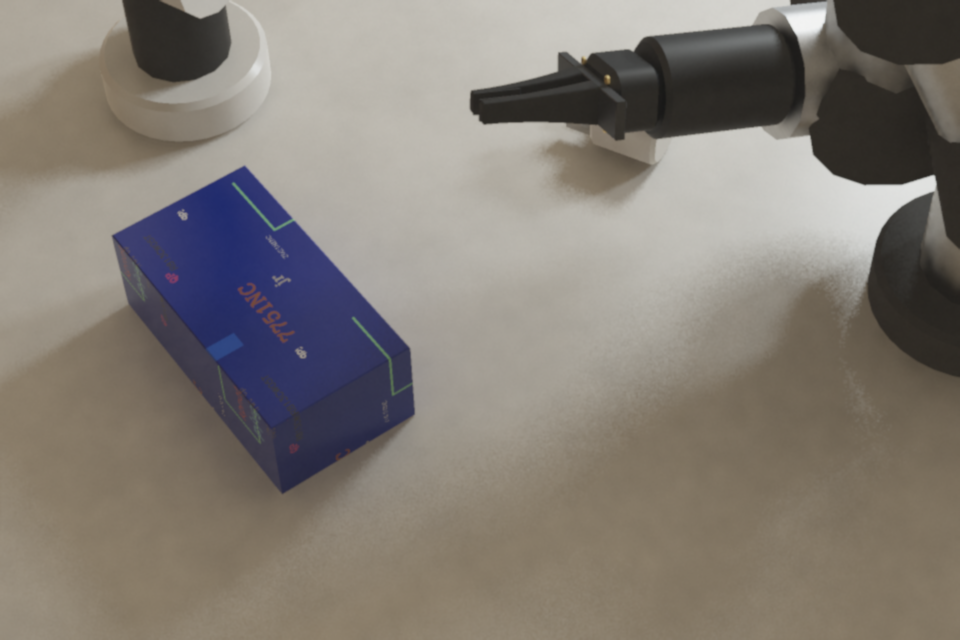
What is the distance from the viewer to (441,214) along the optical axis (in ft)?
4.157

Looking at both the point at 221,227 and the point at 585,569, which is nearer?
the point at 585,569

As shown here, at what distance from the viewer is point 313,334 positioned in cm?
112.7

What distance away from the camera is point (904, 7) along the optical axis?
3.141 feet

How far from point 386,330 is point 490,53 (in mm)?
299

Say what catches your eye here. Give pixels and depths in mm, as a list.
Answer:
- box (266, 327): 1130 mm

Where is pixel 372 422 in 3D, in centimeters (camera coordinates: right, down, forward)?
(-6.1, 5.8, 114.8)

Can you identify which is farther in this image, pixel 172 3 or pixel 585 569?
pixel 172 3

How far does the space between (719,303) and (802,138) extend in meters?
0.150

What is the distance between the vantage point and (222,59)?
1.301m

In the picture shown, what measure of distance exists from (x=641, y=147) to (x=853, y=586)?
323 millimetres

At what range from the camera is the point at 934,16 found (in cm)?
96.2

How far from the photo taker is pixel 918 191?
1.273 m

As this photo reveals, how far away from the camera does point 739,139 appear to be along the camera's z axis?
51.28 inches

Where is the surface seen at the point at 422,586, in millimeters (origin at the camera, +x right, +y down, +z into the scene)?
(-31, 146, 1101)

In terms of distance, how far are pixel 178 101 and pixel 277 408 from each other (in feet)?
0.910

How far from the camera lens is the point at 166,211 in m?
1.185
